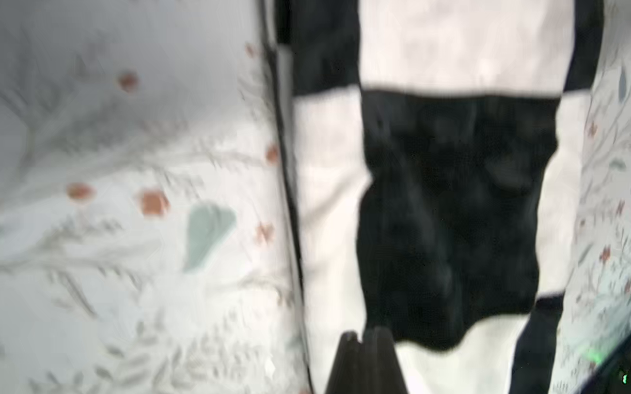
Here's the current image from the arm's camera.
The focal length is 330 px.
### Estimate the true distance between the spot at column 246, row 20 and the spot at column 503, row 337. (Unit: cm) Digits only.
24.7

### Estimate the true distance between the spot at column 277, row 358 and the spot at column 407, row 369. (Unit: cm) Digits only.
8.0

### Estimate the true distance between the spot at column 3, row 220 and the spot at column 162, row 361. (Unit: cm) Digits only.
8.2

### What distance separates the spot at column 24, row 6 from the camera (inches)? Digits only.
4.5

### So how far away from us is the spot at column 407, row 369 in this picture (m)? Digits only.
0.205

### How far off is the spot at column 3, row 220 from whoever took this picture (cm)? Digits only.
13.2

